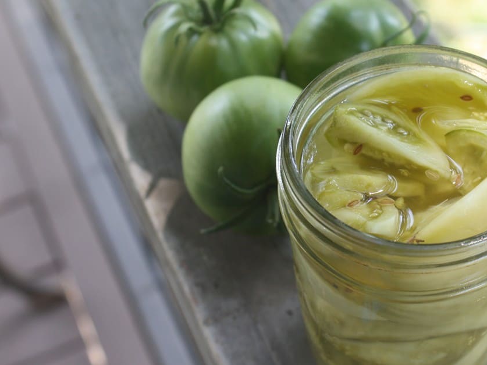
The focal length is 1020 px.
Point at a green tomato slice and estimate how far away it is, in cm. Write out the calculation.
Position in the image: (386, 138)
Opposite edges: (333, 115), (449, 165)
Size in the image = √((449 - 333)² + (165 - 115)²) = 126 px
Physical size ≈ 3.7 cm
Distance = focal length × physical size / size in the image = 1020 × 3.7 / 126 = 30.0 cm
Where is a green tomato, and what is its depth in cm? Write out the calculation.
Position in the image: (237, 153)
Opposite edges: (226, 226), (248, 76)
Size in the image = √((248 - 226)² + (226 - 76)²) = 152 px
Physical size ≈ 5.3 cm
Distance = focal length × physical size / size in the image = 1020 × 5.3 / 152 = 35.6 cm
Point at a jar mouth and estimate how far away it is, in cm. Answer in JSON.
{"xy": [396, 246], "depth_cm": 26.7}
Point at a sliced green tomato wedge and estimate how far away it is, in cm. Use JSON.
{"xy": [444, 94], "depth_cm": 31.3}
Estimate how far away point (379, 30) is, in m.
0.391
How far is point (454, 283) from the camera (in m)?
0.282
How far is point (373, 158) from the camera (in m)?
0.302
